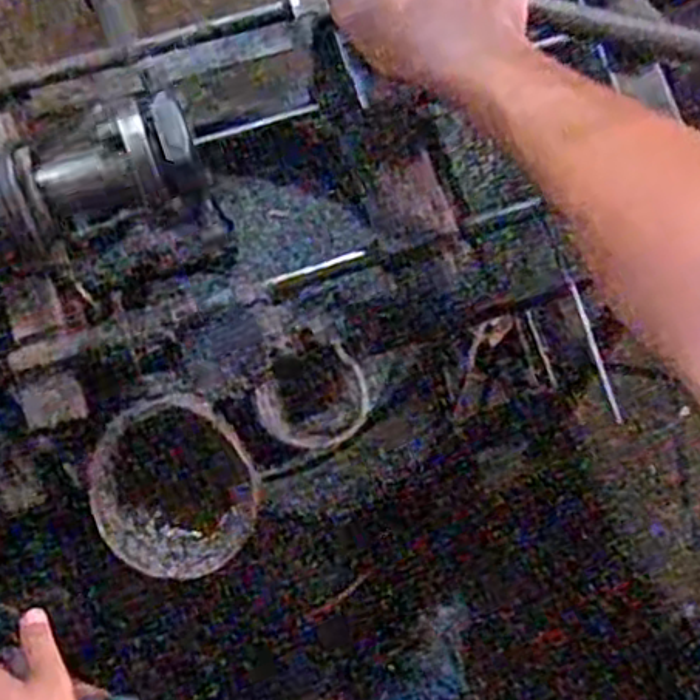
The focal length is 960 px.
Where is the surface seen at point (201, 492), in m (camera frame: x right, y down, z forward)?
(-0.109, 0.104, 0.710)

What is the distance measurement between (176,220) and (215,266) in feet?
0.141

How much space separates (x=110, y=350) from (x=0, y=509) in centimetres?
16.4

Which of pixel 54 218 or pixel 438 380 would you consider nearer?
pixel 54 218

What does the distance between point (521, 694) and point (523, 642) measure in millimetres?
37

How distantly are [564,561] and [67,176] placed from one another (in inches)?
17.48

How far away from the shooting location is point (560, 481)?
70.1cm

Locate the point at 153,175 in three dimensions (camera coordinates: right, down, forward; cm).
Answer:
(-13.7, -12.2, 65.9)

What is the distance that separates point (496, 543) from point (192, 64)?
0.459 m

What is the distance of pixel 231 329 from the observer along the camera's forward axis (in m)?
0.692

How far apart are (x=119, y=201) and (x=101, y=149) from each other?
0.038m

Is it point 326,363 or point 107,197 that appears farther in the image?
point 326,363

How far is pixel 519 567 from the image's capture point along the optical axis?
28.20 inches

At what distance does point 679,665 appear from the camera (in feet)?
2.168

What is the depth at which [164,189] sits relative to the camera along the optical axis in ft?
2.178

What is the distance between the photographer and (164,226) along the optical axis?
2.205ft

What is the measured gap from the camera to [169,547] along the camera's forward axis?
0.701 m

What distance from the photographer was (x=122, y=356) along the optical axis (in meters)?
0.679

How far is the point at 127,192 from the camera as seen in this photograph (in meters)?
0.659

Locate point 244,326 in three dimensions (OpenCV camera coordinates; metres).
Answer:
(-0.076, -0.017, 0.693)
